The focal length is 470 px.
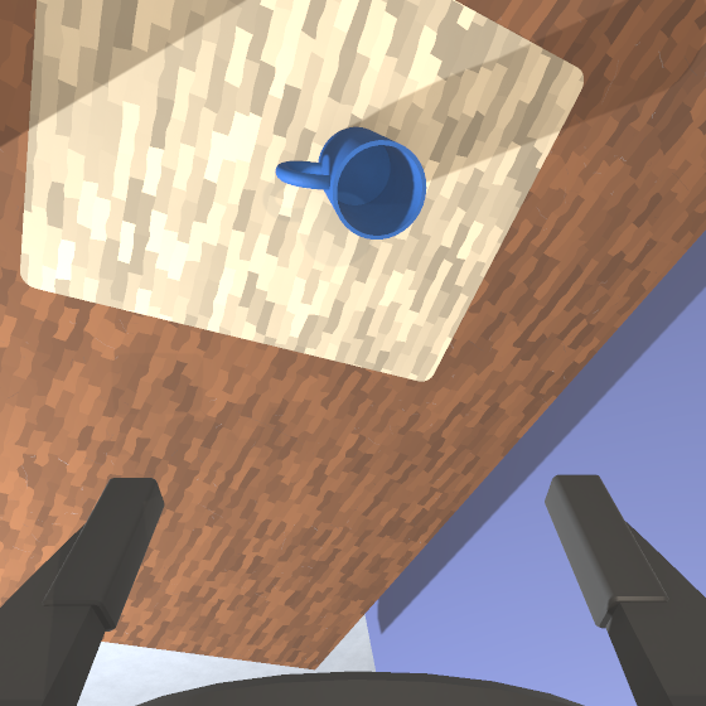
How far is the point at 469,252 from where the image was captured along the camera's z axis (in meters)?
0.462

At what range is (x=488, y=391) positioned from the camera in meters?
0.555

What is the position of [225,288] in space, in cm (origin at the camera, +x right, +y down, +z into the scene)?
(-11.9, -6.0, 43.8)

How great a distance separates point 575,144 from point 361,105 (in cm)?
20.0

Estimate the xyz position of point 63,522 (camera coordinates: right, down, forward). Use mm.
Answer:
(-336, 197, 546)

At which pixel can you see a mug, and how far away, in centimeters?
(366, 182), 40.8 centimeters

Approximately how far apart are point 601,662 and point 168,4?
2.521ft

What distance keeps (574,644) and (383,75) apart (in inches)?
26.29

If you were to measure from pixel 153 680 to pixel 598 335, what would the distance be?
209.9 cm

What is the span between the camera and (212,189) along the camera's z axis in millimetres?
394

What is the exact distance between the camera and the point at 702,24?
0.394m

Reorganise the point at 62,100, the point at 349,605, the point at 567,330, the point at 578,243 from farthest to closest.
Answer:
1. the point at 349,605
2. the point at 567,330
3. the point at 578,243
4. the point at 62,100

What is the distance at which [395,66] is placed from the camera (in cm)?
37.1

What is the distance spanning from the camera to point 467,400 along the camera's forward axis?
55.6 centimetres

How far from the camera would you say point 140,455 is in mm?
517

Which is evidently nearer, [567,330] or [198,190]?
[198,190]

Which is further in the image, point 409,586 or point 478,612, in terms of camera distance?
point 409,586

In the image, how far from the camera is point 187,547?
0.601m
